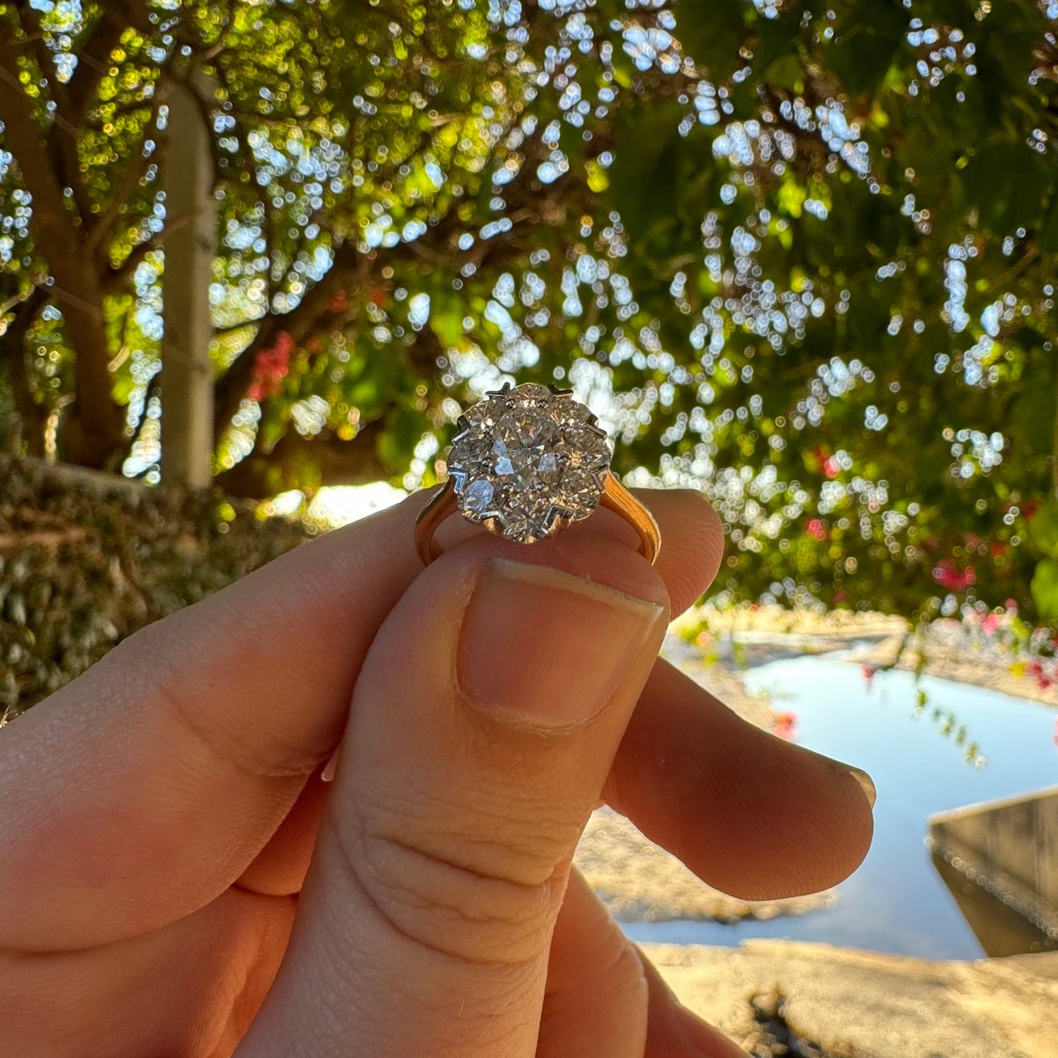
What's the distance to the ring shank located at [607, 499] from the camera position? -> about 9.1 cm
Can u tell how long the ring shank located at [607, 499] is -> about 2.0 cm
